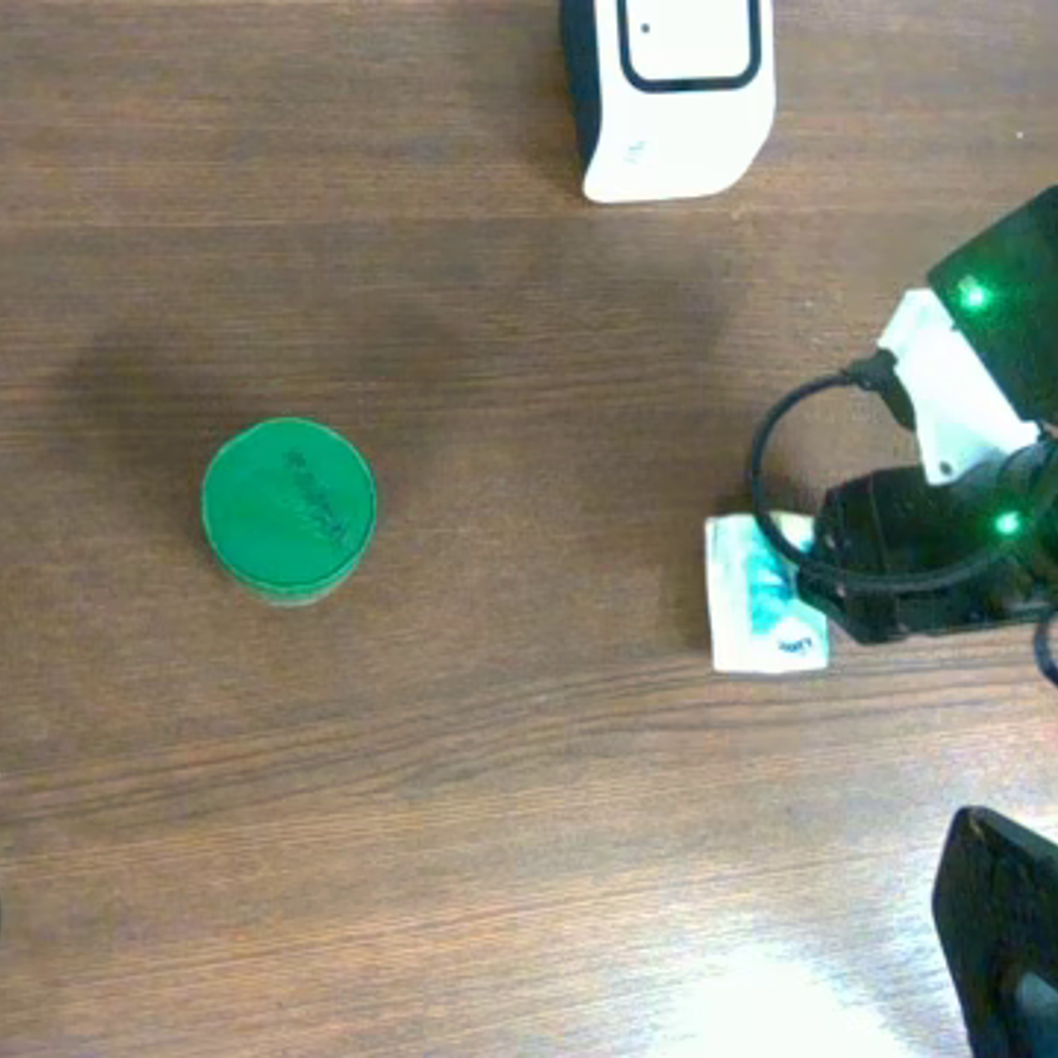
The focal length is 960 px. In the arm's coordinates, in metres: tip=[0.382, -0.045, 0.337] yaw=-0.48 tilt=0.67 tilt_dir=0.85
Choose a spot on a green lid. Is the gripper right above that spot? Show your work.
Green lid: pixel (289, 498)
Where the gripper would land: (324, 748)
Error right in the picture ≈ -0.019 m
Error up in the picture ≈ 0.096 m
Picture right, in the arm's axes = (cos(yaw), sin(yaw)) = (cos(-0.48), sin(-0.48)) = (0.887, -0.462)
Picture up, in the arm's axes = (-sin(yaw), cos(yaw)) = (0.462, 0.887)
Move = error right × picture right + error up × picture up = -0.019 × (0.887, -0.462) + 0.096 × (0.462, 0.887) = (0.027, 0.094) m
Goal = tip + move = (0.382, -0.045) + (0.027, 0.094) = (0.409, 0.049) m
Length of the move = √(0.027² + 0.094²) = 0.098 m
Lined up (within 0.02 m)? 0.098 ≥ 0.02, so no
